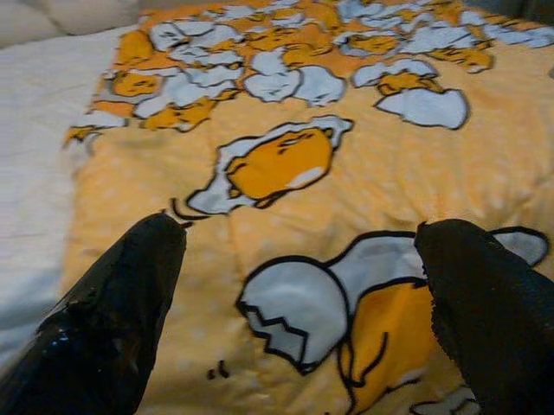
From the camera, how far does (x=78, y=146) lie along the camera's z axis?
1.517ft

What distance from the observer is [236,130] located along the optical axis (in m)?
0.484

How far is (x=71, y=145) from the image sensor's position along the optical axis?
0.483 metres

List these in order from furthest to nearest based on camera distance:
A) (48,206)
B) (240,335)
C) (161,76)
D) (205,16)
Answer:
(205,16) → (161,76) → (48,206) → (240,335)

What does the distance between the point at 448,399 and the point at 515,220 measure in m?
0.183

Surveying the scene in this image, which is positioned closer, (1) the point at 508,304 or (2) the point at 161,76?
(1) the point at 508,304

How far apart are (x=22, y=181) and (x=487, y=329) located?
554 mm

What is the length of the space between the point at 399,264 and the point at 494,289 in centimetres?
27.0

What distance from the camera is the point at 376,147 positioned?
1.367 feet

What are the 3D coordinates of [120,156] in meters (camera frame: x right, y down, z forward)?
(-0.173, -0.055, 0.393)

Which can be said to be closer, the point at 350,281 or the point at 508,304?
the point at 508,304

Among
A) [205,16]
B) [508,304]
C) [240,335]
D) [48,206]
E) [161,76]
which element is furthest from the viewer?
[205,16]

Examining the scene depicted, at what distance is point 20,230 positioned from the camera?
39.2 cm

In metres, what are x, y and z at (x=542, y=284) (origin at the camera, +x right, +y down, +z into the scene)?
(0.050, 0.015, 0.065)

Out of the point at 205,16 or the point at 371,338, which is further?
the point at 205,16

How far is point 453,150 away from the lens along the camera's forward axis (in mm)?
397

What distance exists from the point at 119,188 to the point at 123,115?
0.892 ft

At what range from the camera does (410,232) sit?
0.329 meters

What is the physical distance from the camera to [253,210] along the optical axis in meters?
0.347

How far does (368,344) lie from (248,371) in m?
0.113

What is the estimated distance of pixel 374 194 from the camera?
355 mm

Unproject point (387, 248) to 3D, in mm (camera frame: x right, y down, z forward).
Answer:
(103, 40, 326)
